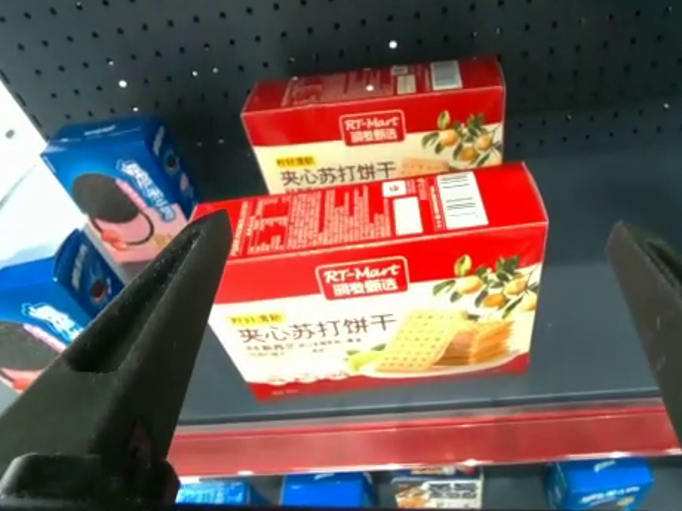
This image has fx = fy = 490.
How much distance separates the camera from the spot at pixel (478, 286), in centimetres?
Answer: 27.1
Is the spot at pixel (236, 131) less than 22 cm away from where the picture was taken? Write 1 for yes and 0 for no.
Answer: 0
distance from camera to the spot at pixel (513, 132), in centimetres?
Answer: 51.1
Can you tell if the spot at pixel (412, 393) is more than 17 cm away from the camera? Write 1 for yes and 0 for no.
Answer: 1
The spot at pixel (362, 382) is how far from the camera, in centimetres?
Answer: 35.0
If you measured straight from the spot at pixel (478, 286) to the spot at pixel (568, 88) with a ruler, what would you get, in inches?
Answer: 12.5
